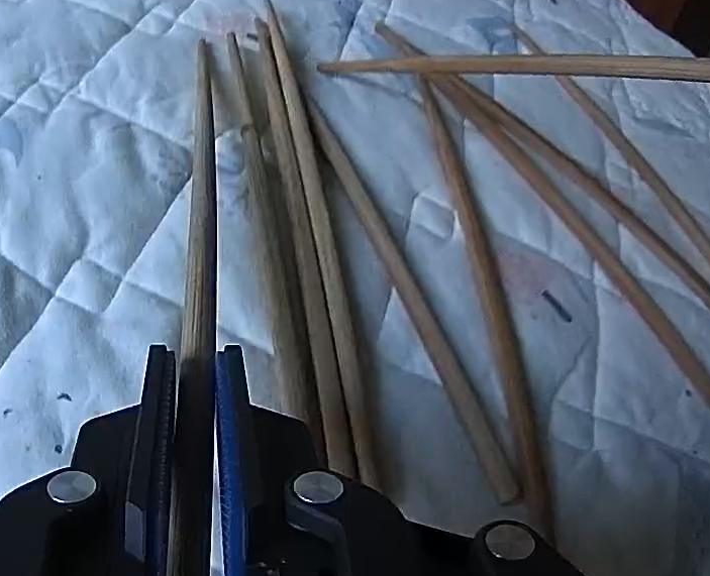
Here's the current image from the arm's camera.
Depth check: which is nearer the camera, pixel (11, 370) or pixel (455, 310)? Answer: pixel (11, 370)
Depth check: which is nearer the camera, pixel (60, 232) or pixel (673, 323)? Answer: pixel (60, 232)
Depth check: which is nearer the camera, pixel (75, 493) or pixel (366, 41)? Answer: pixel (75, 493)
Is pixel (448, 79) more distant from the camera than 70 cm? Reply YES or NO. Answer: NO
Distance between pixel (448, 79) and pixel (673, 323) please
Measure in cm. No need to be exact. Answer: 15 cm
